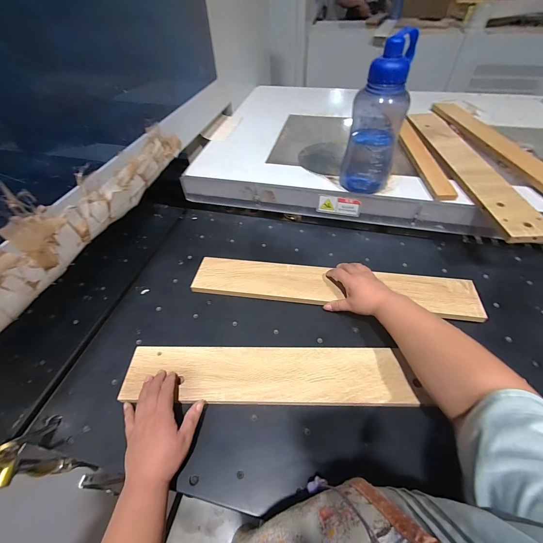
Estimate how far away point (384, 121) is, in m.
0.49
